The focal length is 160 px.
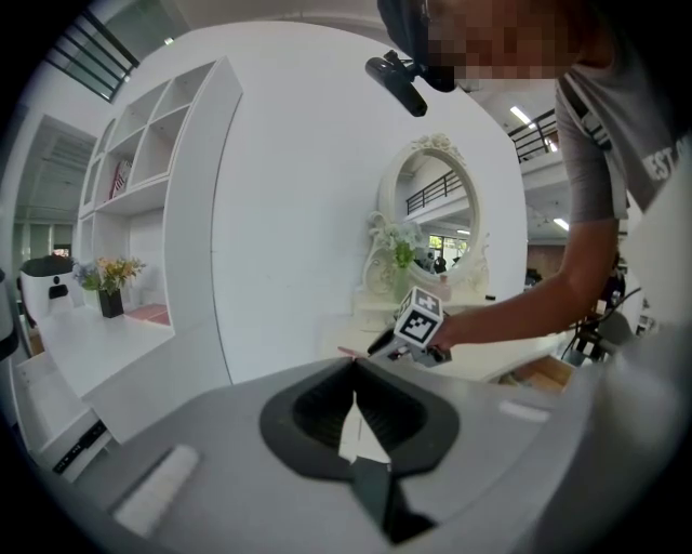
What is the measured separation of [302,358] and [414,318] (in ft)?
1.961

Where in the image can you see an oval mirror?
(433, 211)

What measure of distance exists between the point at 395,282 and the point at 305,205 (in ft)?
1.421

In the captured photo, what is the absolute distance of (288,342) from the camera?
0.649 metres

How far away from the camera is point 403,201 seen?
0.632 meters

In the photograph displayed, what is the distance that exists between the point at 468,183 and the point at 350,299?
80.9 centimetres

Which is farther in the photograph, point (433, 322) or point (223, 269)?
point (223, 269)

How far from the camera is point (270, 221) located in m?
0.557

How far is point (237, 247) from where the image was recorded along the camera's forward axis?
56.0 centimetres

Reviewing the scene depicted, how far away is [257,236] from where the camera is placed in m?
0.562

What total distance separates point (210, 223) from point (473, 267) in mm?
1183

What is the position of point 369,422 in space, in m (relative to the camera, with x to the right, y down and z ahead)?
(0.011, 0.094, 0.087)

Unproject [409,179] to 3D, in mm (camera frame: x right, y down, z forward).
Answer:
(248, -437, 623)

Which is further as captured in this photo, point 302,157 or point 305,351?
point 305,351

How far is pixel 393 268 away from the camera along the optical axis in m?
0.545

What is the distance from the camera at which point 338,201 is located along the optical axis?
57.4 centimetres

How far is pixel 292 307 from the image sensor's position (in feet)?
2.060

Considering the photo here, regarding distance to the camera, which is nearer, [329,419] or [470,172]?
[329,419]
